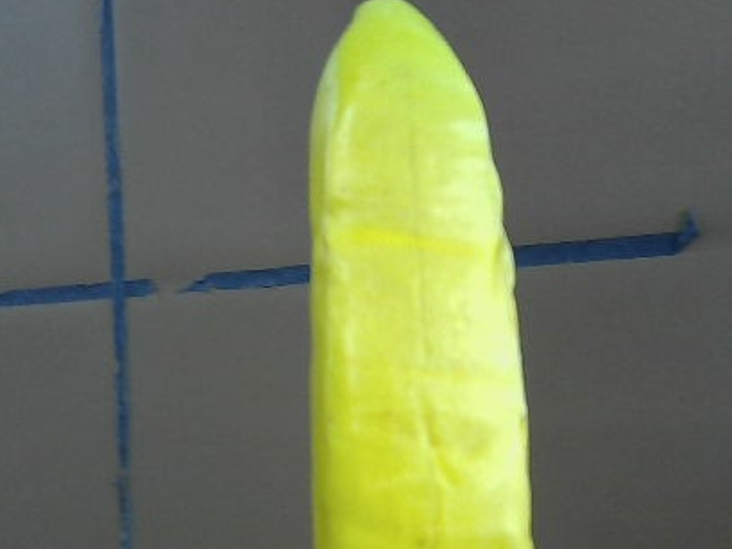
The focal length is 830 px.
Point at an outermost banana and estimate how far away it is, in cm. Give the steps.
Pixel: (425, 548)
Edges: (312, 378), (520, 371)
Span in the image = √((520 - 312)² + (378 - 371)²) = 208 px
True span ≈ 3.2 cm
Distance from the camera = focal length × true span / span in the image = 830 × 3.2 / 208 = 12.8 cm
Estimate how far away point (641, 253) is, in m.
0.373
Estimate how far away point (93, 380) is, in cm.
49.0
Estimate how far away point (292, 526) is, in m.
0.436
